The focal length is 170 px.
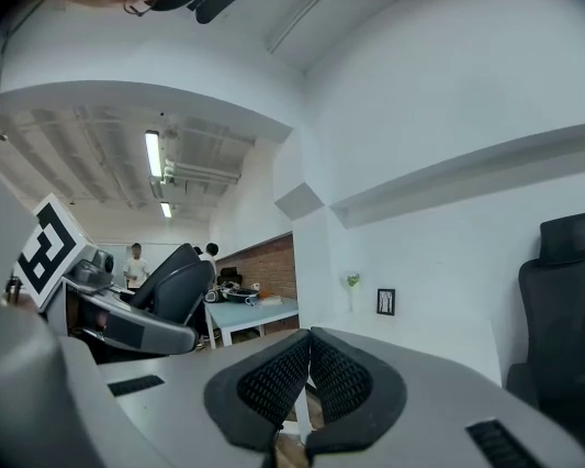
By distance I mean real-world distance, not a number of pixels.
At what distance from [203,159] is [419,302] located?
3.56 m

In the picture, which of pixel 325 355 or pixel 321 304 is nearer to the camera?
pixel 325 355

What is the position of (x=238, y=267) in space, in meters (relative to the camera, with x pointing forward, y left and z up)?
(3.020, 1.008, -0.611)

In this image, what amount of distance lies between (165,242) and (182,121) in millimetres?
3893

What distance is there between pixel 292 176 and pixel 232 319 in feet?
3.51

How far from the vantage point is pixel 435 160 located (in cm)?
53.8

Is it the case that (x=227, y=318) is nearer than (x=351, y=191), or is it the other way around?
(x=351, y=191)

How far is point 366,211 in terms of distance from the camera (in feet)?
3.29

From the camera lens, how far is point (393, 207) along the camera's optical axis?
848mm

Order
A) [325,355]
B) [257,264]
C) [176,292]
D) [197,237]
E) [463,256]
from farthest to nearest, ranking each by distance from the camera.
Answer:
[197,237]
[257,264]
[463,256]
[176,292]
[325,355]

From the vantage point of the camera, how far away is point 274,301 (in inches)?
57.78

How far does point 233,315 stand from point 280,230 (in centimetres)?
87.4

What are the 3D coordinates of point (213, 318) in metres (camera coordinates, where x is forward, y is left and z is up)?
(1.094, 0.595, -0.603)

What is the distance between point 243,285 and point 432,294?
8.967ft

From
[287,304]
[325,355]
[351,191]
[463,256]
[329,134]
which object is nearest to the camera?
[325,355]

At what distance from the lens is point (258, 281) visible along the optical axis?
7.499 feet

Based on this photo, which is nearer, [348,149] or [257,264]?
[348,149]

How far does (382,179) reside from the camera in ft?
2.49

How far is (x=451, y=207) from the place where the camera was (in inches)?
23.13

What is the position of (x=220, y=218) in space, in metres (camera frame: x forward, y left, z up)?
(4.014, 1.789, 0.403)

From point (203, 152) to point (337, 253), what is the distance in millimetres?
2858

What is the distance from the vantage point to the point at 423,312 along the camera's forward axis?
2.106 feet

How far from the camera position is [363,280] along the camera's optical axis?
3.175ft
